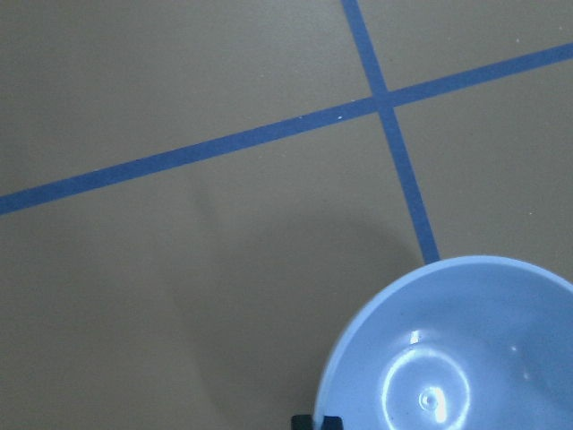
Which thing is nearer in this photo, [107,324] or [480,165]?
[107,324]

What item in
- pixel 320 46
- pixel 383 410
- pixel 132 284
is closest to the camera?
pixel 383 410

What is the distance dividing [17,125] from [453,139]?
0.248m

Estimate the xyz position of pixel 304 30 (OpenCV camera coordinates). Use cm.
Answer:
(1.1, -11.0, 24.6)

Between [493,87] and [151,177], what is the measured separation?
211 millimetres

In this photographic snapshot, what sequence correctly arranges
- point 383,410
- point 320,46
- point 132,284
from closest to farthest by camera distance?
point 383,410 < point 132,284 < point 320,46

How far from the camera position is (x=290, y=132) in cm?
24.0

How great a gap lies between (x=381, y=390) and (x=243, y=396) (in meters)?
0.075

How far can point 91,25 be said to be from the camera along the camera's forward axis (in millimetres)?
234

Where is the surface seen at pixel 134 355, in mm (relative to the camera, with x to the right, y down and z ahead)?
(-81, 74, 222)

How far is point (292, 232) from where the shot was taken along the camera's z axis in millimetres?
235

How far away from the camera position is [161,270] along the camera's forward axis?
227 mm

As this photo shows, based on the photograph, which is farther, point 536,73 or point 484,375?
point 536,73

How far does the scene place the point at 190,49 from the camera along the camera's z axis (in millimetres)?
238

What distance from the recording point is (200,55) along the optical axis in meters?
0.238

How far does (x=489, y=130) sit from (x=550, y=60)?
0.207 ft

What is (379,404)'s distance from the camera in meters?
0.203

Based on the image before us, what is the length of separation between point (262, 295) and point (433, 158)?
0.129 metres

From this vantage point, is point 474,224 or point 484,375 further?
point 474,224

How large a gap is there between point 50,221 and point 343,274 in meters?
0.163

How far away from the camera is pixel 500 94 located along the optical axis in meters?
0.255

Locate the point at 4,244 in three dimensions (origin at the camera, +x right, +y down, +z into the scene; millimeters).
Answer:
(-150, 15, 220)

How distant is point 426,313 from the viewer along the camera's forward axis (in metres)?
0.197
